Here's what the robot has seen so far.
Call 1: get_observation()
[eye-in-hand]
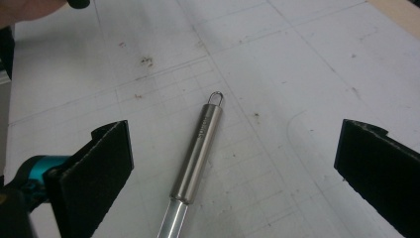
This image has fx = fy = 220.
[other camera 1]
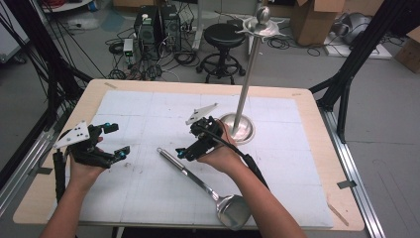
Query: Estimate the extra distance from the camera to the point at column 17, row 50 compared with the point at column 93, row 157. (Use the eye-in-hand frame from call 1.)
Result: approx. 235 mm
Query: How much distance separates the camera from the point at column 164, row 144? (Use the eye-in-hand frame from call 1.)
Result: approx. 222 mm
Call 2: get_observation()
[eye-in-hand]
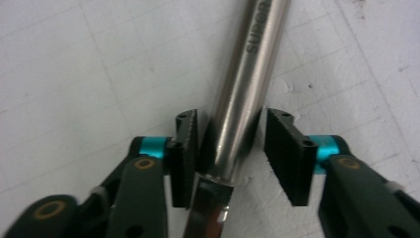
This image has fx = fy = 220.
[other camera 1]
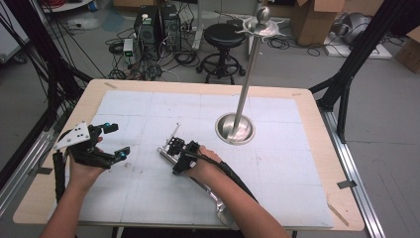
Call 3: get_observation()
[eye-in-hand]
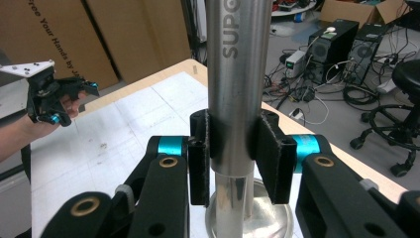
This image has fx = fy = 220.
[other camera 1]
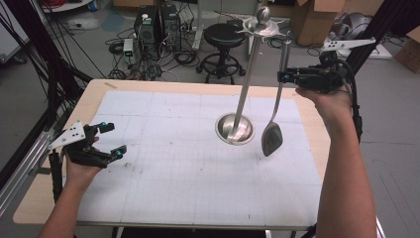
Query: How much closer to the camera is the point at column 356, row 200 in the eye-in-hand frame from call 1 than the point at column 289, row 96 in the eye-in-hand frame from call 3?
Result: 1431 mm
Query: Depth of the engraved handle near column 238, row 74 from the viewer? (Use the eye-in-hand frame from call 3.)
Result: approx. 85 mm
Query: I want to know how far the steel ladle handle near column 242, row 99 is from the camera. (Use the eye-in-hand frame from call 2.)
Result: approx. 93 mm
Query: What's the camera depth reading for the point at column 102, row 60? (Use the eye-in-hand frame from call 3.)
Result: approx. 1922 mm
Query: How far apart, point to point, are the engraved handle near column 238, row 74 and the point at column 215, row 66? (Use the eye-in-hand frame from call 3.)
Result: approx. 10 mm
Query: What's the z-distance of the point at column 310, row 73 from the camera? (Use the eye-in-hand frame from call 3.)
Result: approx. 1686 mm
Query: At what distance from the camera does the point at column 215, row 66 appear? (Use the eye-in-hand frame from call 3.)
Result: approx. 88 mm
